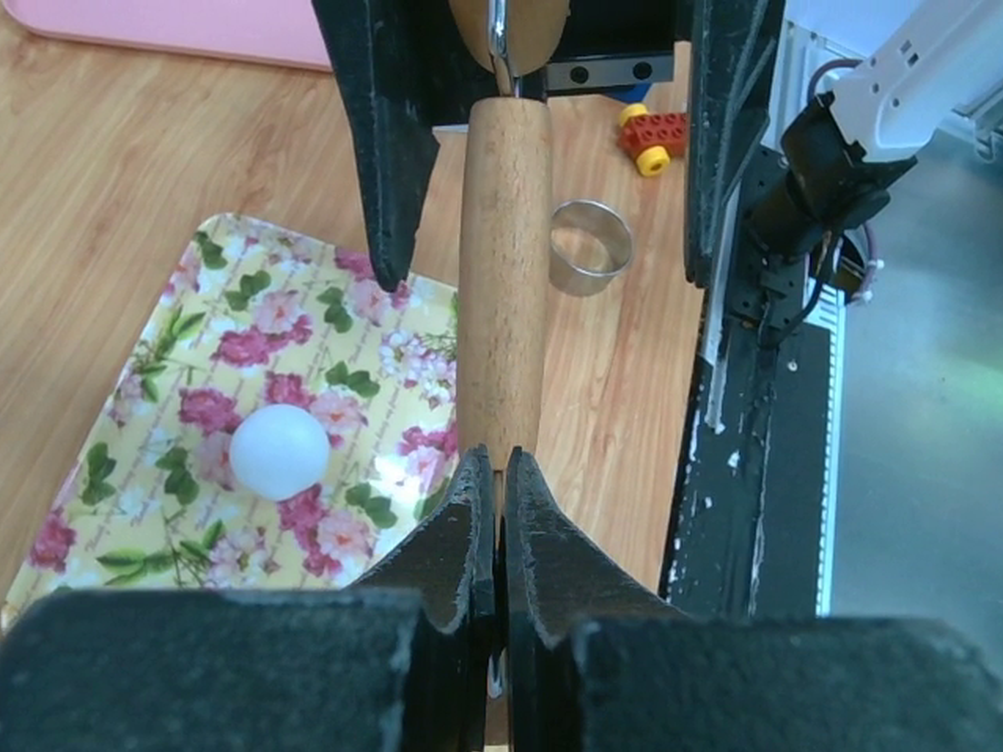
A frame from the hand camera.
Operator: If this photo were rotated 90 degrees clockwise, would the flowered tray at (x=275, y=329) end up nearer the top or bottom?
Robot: top
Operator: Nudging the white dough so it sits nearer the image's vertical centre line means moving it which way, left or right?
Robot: right
